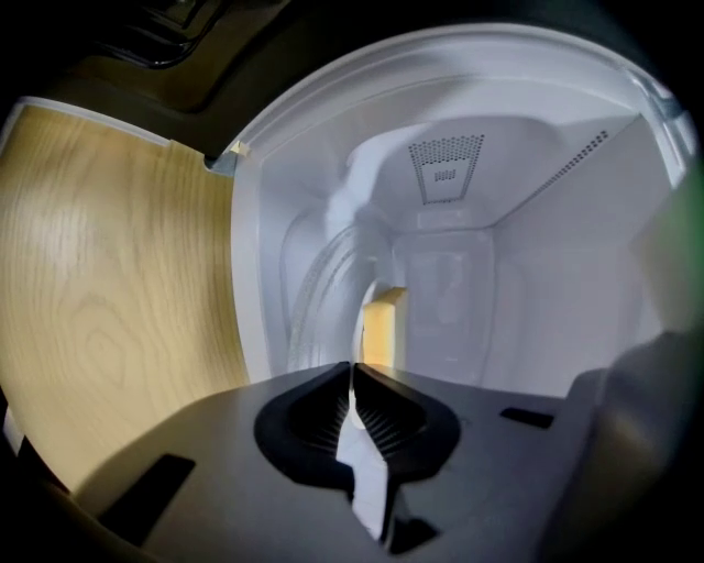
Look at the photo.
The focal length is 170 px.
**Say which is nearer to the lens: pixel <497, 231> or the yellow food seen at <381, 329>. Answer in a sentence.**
Between the yellow food seen at <381, 329> and pixel <497, 231>, the nearer to the camera turns out to be the yellow food seen at <381, 329>.

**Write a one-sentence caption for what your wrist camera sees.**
A robot gripper reaches into a white, microwave-like compartment with a pale yellow item inside.

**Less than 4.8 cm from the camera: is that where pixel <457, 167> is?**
No

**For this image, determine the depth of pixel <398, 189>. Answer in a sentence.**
By my estimate, pixel <398, 189> is 16.0 cm from the camera.

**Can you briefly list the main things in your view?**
Gripper, white compartment, yellow item on a plate-like piece, wood-grain surface

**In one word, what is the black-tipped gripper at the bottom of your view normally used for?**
Grasping

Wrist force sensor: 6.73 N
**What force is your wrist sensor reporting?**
6.73 N

